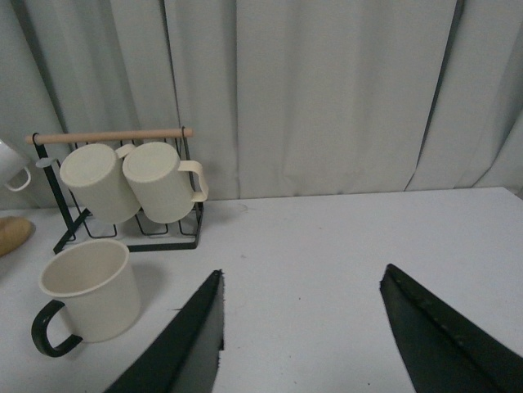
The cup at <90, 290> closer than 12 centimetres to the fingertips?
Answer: Nope
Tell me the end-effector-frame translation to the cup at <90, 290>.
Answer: Left by 18.1 centimetres, down by 17.2 centimetres, forward by 16.0 centimetres
